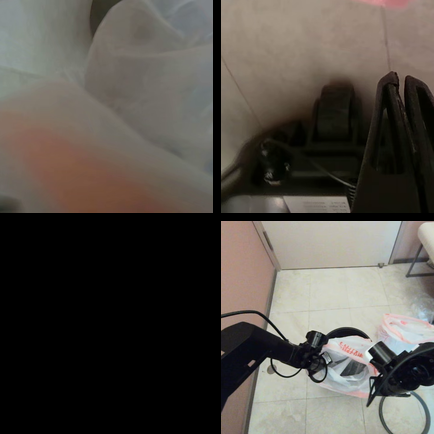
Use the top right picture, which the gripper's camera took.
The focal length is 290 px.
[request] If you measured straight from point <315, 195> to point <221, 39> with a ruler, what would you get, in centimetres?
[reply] roughly 32.8 centimetres
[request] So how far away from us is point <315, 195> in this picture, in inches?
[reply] About 15.8 inches from the camera.
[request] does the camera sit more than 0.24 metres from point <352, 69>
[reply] Yes
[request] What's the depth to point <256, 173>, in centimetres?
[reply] Roughly 44.4 centimetres.
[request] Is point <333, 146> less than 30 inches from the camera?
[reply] Yes
